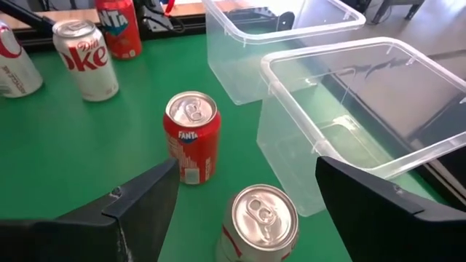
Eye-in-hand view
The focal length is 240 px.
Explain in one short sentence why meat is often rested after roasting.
Resting lets the juices settle back through the meat so that fewer run out when it is cut.
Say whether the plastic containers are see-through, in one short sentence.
Yes, the plastic containers are see-through.
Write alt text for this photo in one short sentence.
Red and silver drink cans stand near two clear plastic bins on a green table, with black gripper fingers in the foreground.
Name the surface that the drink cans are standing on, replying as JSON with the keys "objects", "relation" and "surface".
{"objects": "drink cans", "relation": "on", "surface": "green tabletop"}
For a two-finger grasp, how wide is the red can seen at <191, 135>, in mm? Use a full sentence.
The physical width of the red can seen at <191, 135> comes out to 59 millimeters.
